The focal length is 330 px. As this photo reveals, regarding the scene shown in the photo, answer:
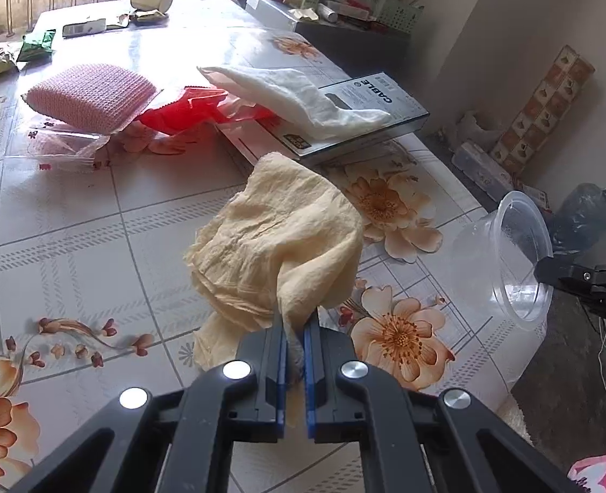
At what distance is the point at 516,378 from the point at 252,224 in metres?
0.245

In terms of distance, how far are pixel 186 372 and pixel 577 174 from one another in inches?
69.76

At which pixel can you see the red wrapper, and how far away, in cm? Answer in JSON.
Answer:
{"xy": [193, 112], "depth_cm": 22.9}

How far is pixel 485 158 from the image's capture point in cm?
132.4

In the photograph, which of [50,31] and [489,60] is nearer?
[50,31]

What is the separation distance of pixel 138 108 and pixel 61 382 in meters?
0.212

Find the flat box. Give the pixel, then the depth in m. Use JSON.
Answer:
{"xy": [386, 101], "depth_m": 0.309}

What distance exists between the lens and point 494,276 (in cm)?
15.4

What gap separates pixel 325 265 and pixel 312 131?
174 mm

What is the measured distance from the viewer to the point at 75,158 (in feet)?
0.638

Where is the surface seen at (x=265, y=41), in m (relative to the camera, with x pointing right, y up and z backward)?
(-0.058, 0.320, -0.445)

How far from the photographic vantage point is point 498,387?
8.11 inches

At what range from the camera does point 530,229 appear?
18.8cm

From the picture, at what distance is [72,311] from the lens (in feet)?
0.501

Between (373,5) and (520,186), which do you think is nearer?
(373,5)

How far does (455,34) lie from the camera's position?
1002 millimetres

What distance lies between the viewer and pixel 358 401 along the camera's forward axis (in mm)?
74

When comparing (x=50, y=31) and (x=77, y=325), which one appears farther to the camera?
(x=50, y=31)

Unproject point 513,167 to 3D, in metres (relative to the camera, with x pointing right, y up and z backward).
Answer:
(1.012, 0.361, -1.322)

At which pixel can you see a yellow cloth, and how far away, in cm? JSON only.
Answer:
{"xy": [279, 239], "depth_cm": 12.0}

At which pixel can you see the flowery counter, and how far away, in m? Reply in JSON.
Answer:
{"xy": [53, 249], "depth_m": 0.168}
